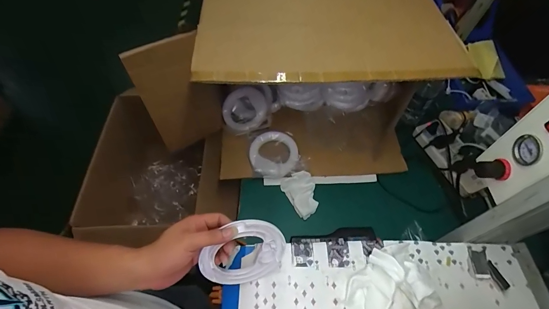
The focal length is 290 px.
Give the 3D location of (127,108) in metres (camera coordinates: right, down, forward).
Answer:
(-0.446, -0.141, 0.887)

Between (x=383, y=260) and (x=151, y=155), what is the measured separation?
87.3 centimetres

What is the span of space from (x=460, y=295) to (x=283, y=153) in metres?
0.47

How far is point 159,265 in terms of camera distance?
377 mm

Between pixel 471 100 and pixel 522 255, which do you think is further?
pixel 471 100

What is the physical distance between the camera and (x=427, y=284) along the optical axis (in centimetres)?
46.9

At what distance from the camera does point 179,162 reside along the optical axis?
1.22 metres

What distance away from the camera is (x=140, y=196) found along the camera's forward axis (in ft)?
3.82

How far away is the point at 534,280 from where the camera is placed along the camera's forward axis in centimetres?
53.2

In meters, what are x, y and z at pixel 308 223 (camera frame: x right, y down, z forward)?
(0.091, 0.184, 0.783)

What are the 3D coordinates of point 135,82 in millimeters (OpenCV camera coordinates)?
(-298, -154, 625)

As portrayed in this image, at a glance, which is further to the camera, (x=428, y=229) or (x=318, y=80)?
(x=428, y=229)

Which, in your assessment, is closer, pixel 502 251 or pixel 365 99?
pixel 502 251

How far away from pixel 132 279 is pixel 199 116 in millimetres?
507

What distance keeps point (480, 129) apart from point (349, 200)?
1.584 feet

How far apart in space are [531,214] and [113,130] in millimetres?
1082

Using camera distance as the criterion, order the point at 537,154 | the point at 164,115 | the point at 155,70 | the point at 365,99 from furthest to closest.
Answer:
1. the point at 365,99
2. the point at 164,115
3. the point at 155,70
4. the point at 537,154

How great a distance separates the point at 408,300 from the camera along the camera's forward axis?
1.631 ft

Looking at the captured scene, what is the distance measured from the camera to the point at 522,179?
433 mm

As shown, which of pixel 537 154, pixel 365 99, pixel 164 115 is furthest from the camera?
pixel 365 99

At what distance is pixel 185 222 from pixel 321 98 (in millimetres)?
587

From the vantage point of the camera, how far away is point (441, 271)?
52.6 cm

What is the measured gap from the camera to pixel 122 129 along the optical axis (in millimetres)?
965
